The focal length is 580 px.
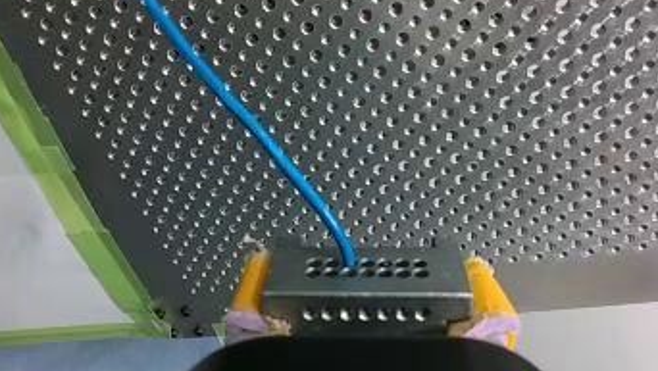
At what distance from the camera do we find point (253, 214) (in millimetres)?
497

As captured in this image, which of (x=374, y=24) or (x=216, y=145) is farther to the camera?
(x=216, y=145)

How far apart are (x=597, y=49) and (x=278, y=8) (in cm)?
20.7

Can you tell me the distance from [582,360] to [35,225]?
533mm

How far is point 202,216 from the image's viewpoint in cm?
50.9

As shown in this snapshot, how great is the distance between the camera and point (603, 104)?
15.18 inches

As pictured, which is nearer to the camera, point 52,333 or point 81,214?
point 81,214

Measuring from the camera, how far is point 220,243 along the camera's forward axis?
52.5 centimetres

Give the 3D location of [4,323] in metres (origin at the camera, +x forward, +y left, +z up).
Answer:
(0.664, 0.359, -0.154)

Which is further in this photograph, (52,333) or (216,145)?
(52,333)

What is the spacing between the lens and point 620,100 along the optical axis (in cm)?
38.1

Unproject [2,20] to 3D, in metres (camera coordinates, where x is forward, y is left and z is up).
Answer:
(0.421, 0.228, 0.116)

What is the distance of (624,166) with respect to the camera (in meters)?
0.411

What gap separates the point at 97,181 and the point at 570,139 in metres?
0.381

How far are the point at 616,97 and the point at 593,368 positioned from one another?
305mm

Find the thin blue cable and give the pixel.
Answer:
(239, 110)

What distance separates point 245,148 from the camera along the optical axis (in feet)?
1.496

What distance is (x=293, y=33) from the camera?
0.391 m
